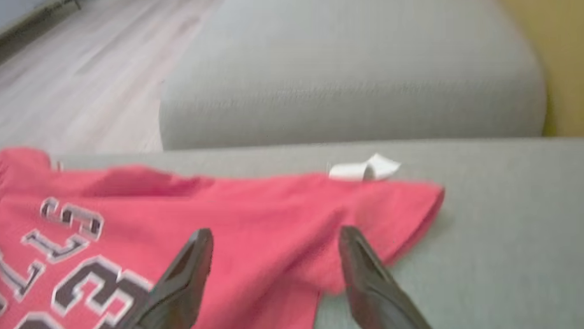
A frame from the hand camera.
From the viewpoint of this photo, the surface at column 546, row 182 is 9.1 inches away.
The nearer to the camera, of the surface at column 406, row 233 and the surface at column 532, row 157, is the surface at column 406, row 233.
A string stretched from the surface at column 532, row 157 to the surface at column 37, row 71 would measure 87.1 inches.
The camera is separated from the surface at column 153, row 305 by 2.8 inches.
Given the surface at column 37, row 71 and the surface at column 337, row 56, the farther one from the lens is the surface at column 37, row 71.
